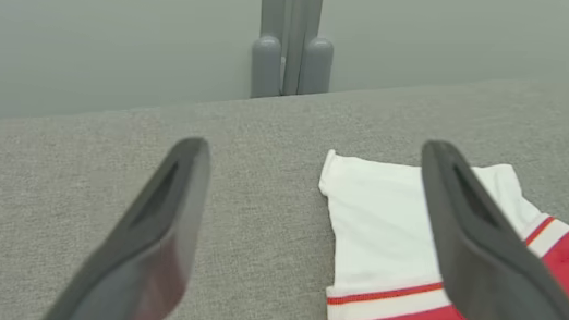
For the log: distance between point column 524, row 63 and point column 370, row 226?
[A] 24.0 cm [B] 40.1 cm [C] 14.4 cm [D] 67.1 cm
[D] 67.1 cm
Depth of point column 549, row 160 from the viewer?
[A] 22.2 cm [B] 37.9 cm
[B] 37.9 cm
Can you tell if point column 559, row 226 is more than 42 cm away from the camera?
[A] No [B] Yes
[A] No
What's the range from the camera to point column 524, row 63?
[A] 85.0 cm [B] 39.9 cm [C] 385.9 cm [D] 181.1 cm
[A] 85.0 cm
